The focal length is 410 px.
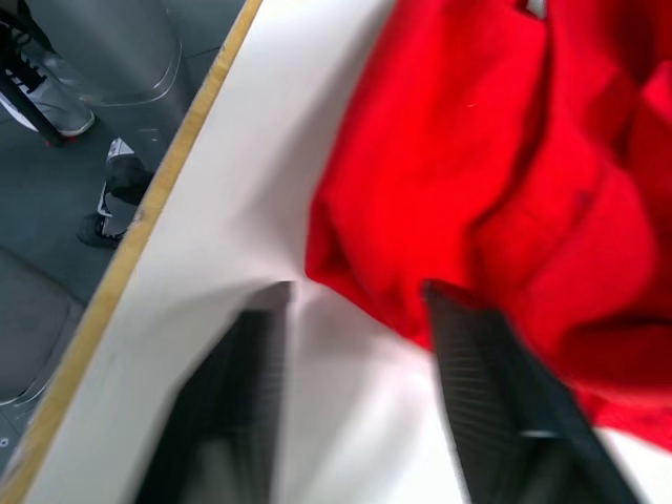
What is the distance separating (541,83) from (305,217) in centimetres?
9.7

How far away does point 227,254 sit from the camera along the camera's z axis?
10.8 cm

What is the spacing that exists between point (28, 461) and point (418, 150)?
0.380ft

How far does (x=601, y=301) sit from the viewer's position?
11.8cm

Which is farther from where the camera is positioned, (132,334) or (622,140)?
(622,140)

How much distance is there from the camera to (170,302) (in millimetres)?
101

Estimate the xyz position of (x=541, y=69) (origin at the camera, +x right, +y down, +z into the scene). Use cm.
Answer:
(7.2, -6.3, 14.2)

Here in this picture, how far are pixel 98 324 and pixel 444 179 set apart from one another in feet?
0.32

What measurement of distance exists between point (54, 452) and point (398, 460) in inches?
2.94

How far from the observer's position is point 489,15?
142 mm

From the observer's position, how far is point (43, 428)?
0.253 feet

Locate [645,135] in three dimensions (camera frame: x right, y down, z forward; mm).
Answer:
(107, -39, 140)

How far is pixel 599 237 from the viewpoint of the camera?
4.79 inches

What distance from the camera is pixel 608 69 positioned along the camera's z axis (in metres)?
0.15

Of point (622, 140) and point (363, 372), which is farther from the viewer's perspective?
point (622, 140)

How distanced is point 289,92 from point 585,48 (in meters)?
0.11

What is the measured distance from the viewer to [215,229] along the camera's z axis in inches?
4.31

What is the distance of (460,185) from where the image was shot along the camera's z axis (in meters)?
0.12

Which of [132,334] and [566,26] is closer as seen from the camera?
[132,334]

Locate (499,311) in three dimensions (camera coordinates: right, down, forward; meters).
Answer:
(0.030, 0.012, 0.076)
